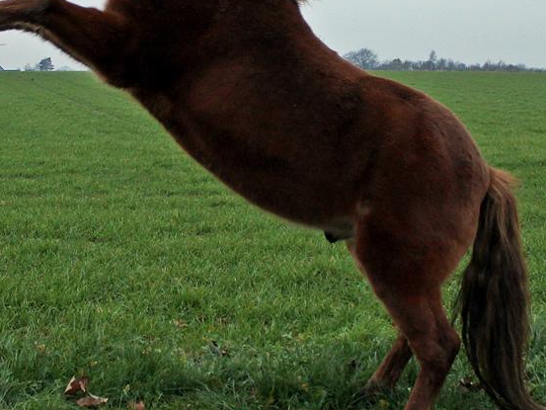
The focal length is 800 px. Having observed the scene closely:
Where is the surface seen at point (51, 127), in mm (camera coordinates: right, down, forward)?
(-6840, -2385, 24330)

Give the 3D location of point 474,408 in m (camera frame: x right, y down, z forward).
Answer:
(1.12, 1.12, 4.61)

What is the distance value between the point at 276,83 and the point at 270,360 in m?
2.09

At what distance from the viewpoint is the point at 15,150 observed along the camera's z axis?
62.5 feet

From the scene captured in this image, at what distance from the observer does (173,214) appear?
460 inches

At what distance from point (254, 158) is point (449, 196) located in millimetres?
976

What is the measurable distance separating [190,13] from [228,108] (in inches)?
18.7

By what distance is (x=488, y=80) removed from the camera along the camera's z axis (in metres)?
49.4

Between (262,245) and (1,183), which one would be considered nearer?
(262,245)

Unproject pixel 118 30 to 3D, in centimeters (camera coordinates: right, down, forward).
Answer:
(-67, -76, 341)

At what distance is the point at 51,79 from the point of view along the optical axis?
4999 cm

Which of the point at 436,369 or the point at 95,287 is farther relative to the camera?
the point at 95,287

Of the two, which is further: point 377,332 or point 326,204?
point 377,332

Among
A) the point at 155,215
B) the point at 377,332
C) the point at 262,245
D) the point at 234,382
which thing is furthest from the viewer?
the point at 155,215

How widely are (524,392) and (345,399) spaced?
968 mm

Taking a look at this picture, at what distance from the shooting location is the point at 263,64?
12.1ft

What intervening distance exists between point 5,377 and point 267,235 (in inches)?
231

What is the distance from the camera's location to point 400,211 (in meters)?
3.81

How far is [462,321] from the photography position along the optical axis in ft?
14.7

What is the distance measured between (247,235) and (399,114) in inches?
256

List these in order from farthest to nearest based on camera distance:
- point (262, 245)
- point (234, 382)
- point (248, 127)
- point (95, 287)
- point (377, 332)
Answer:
point (262, 245) → point (95, 287) → point (377, 332) → point (234, 382) → point (248, 127)

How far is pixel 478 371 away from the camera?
4442 mm

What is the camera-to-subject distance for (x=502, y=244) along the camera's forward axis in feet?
14.2
